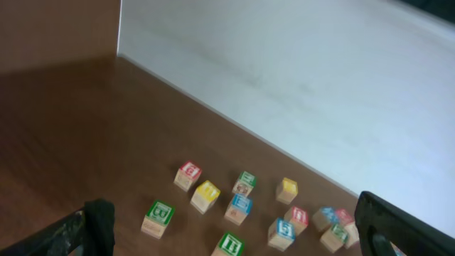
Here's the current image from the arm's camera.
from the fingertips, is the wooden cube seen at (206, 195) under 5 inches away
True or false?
False
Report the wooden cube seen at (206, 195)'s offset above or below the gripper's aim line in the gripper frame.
It's 18.0 centimetres down in the gripper's frame.
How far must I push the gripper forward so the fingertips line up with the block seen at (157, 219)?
Around 14.5 centimetres to go.
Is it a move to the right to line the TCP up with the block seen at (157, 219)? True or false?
False
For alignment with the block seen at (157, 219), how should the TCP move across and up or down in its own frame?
Go 9.1 centimetres left and 16.5 centimetres down.
